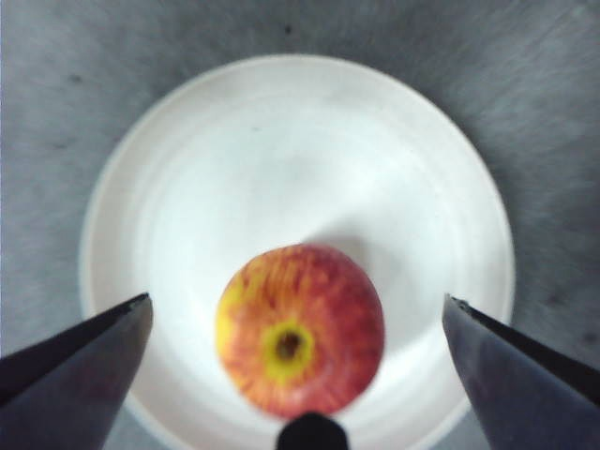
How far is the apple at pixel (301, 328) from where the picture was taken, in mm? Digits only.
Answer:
158
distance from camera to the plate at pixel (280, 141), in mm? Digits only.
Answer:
217
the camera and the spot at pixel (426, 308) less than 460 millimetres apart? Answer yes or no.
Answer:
yes
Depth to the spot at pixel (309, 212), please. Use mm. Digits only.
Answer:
218
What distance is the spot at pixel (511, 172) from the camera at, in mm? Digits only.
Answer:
210
